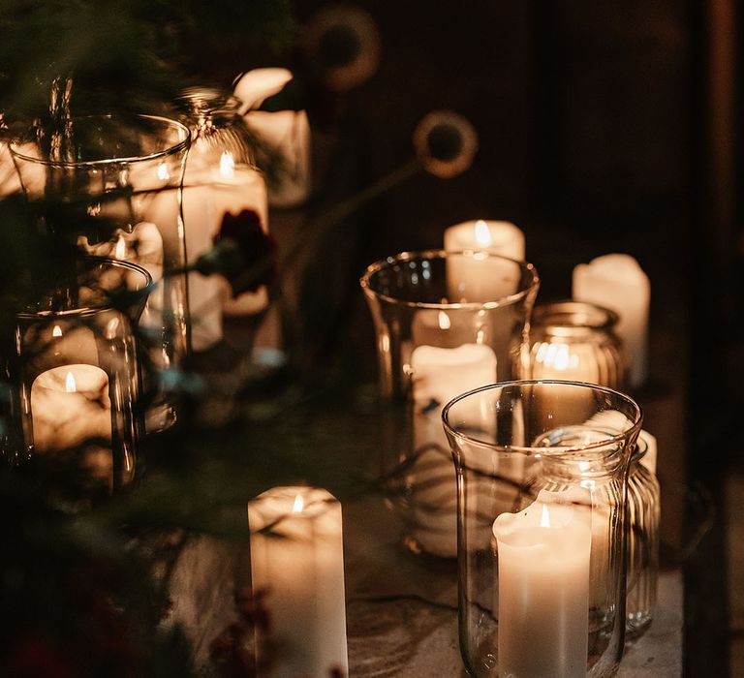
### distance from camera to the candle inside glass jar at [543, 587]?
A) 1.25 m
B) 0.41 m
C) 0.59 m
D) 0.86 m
A

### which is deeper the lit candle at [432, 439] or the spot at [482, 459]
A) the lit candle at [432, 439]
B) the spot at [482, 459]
A

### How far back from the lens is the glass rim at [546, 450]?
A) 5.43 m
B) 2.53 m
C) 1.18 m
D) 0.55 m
C

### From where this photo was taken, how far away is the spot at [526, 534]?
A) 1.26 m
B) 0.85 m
A

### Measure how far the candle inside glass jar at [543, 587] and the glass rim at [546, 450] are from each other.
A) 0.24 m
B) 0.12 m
B

